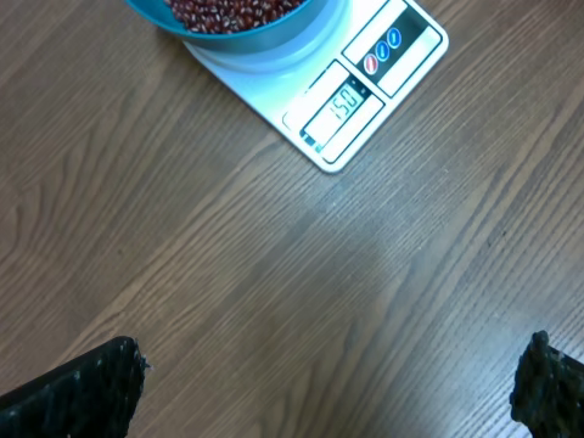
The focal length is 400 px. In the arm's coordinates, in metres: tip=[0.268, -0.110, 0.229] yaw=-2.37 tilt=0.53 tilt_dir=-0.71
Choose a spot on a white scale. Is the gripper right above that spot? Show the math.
White scale: pixel (326, 84)
Where the gripper would land: (347, 279)
Gap right in the image ≈ -0.018 m
Gap up in the image ≈ 0.159 m
Image right, in the arm's axes = (cos(yaw), sin(yaw)) = (cos(-2.37), sin(-2.37)) = (-0.717, -0.697)
Image up, in the arm's axes = (-sin(yaw), cos(yaw)) = (0.697, -0.717)
Move = gap right · image right + gap up · image up = -0.018 · (-0.717, -0.697) + 0.159 · (0.697, -0.717) = (0.124, -0.101) m
Target = tip + move = (0.268, -0.110) + (0.124, -0.101) = (0.392, -0.211) m
Length of the move = √(0.124² + (-0.101)²) = 0.160 m
Lined up (within 0.02 m)? 0.160 ≥ 0.02, so no
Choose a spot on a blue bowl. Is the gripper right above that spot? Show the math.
Blue bowl: pixel (242, 46)
Where the gripper would land: (347, 279)
Gap right in the image ≈ -0.074 m
Gap up in the image ≈ 0.167 m
Image right, in the arm's axes = (cos(yaw), sin(yaw)) = (cos(-2.37), sin(-2.37)) = (-0.717, -0.697)
Image up, in the arm's axes = (-sin(yaw), cos(yaw)) = (0.697, -0.717)
Move = gap right · image right + gap up · image up = -0.074 · (-0.717, -0.697) + 0.167 · (0.697, -0.717) = (0.169, -0.068) m
Target = tip + move = (0.268, -0.110) + (0.169, -0.068) = (0.437, -0.178) m
Length of the move = √(0.169² + (-0.068)²) = 0.182 m
Lined up (within 0.02 m)? 0.182 ≥ 0.02, so no
